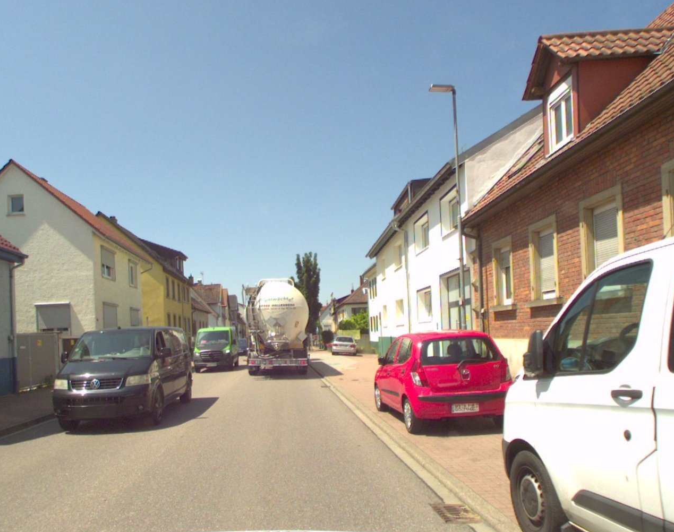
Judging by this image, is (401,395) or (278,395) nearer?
(401,395)

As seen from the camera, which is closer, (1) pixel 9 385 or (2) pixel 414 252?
(1) pixel 9 385

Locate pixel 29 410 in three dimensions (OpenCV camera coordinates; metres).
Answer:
(-7.32, 3.31, 10.95)

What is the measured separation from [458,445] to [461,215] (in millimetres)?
10618

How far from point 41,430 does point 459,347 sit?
7.90 metres

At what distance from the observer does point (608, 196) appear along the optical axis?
9688 mm

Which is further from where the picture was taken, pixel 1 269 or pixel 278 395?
pixel 1 269

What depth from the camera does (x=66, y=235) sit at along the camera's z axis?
2263 cm

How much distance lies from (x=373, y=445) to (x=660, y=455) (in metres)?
5.07

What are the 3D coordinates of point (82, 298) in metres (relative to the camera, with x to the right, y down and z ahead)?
(-11.88, 1.41, 22.38)

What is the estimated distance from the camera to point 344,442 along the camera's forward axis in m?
7.34

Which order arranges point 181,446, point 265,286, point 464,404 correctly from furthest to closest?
point 265,286, point 464,404, point 181,446

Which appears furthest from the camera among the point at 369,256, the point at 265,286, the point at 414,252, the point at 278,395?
the point at 369,256

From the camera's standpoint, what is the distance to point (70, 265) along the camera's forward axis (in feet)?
73.8

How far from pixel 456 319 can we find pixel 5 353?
1433cm

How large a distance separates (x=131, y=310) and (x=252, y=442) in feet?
76.6

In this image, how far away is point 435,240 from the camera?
63.8 ft

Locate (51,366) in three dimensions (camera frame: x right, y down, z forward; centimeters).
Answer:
(-1079, 364, 1769)

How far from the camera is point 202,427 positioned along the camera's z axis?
28.2ft

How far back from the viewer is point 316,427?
868 centimetres

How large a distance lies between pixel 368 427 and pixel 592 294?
6073 mm

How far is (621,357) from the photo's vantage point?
285 centimetres

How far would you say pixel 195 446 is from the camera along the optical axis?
23.2 ft
